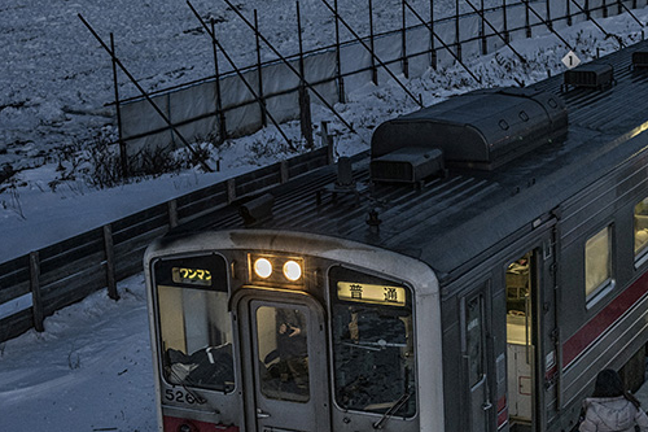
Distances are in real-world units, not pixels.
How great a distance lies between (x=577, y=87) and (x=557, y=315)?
474 centimetres

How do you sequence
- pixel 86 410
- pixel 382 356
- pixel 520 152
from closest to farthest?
pixel 382 356
pixel 520 152
pixel 86 410

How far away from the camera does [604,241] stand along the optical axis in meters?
11.4

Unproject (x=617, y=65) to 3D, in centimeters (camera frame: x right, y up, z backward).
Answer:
(399, 204, -1583)

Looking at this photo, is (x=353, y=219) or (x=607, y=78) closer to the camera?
(x=353, y=219)

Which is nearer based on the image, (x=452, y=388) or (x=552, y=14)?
(x=452, y=388)

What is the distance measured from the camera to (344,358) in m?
8.44

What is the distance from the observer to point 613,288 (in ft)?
37.8

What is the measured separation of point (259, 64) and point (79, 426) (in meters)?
15.4

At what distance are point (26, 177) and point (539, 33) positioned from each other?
21983 mm

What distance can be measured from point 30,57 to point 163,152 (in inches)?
877

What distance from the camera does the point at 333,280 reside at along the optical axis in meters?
8.29

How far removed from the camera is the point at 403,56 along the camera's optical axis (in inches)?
1306

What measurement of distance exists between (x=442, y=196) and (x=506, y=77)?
80.2 feet

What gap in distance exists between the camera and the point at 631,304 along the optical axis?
39.7 feet

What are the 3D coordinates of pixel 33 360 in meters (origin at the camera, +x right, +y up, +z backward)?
(-3.52, -1.75, -14.70)

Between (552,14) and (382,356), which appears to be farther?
(552,14)

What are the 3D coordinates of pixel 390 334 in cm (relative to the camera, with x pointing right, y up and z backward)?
(47, -83, -831)

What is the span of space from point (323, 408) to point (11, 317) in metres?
7.69

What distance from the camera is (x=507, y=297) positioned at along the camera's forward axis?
9988 millimetres

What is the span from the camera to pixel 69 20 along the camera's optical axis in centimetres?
5518

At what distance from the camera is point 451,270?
8.32 meters

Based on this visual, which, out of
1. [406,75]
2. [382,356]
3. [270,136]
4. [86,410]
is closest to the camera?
[382,356]
